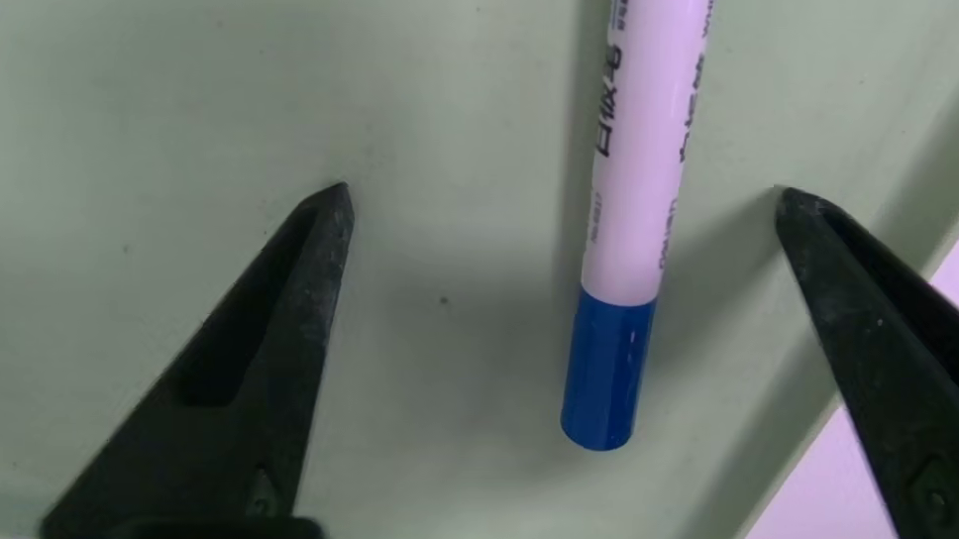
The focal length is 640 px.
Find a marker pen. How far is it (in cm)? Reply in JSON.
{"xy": [644, 118], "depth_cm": 10.2}
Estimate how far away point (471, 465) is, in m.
0.159
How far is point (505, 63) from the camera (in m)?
0.112
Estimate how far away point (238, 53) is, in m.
0.110
